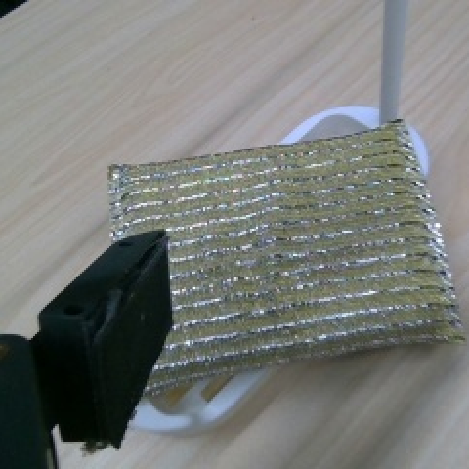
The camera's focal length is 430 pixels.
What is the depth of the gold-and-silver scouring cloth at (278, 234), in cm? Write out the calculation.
Real span: about 8.2 cm
Endpoints: (263, 147), (300, 359)
Span in the image = sqrt((300 - 263)^2 + (359 - 147)^2) = 215 px
Depth = focal length * real span / span in the image = 430 * 8.2 / 215 = 16.4 cm
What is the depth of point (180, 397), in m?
0.15
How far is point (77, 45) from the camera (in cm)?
28.7
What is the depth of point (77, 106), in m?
0.26
